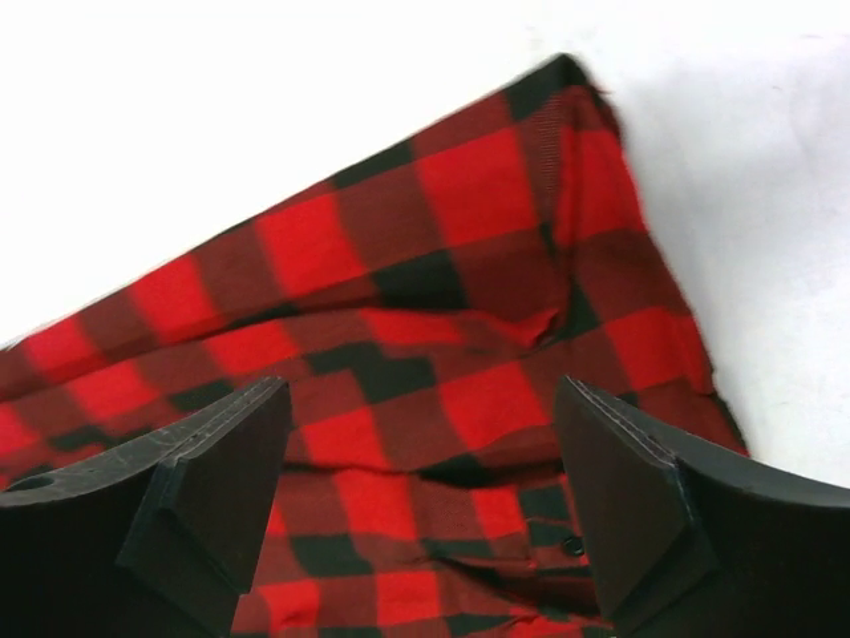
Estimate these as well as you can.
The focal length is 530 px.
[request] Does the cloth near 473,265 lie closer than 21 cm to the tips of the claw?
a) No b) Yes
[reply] b) Yes
